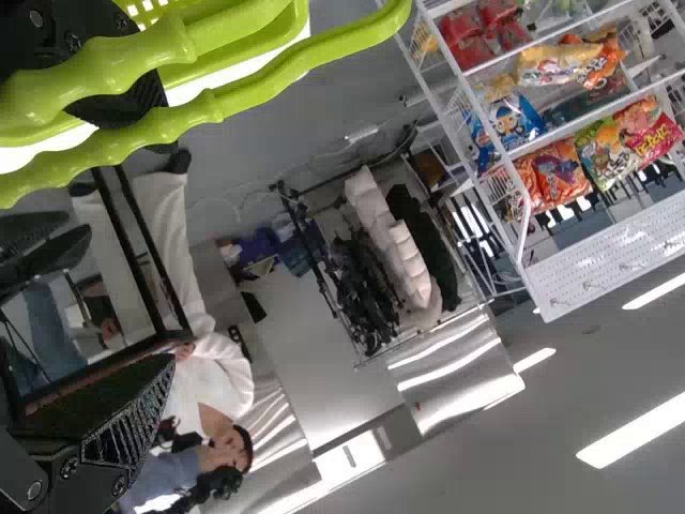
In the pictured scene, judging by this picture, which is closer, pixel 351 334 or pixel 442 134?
pixel 351 334

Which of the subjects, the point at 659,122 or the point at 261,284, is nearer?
the point at 659,122

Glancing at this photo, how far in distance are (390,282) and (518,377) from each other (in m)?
1.438

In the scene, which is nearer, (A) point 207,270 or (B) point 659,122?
(B) point 659,122

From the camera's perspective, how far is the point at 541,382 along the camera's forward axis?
4.448m

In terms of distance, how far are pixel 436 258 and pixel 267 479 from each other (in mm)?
2329

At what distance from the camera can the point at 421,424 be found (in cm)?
364.2

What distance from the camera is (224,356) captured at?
1992 millimetres

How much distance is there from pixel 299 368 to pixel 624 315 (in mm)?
4062

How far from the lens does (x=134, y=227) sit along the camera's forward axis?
2294mm

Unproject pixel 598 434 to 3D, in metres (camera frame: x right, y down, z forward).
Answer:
(1.899, 1.340, 3.072)

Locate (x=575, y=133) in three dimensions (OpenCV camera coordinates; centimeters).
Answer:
(80.1, -41.0, 142.9)

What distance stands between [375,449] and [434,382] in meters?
0.756

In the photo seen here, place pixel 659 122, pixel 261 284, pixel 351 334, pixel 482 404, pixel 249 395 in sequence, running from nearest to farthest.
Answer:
pixel 659 122 → pixel 249 395 → pixel 351 334 → pixel 482 404 → pixel 261 284

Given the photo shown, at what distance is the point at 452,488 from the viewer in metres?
3.225

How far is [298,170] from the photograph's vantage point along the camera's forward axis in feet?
10.407

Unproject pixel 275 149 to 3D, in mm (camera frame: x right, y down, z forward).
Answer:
(-426, -669, 2714)

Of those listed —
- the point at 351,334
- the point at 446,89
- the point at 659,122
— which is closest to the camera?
the point at 659,122

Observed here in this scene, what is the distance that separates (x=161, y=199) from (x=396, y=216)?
1832mm

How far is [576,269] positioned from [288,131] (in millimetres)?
1792

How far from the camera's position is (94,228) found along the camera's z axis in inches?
81.68

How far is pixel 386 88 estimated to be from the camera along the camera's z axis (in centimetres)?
263.3

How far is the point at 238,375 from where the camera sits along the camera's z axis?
2041 mm
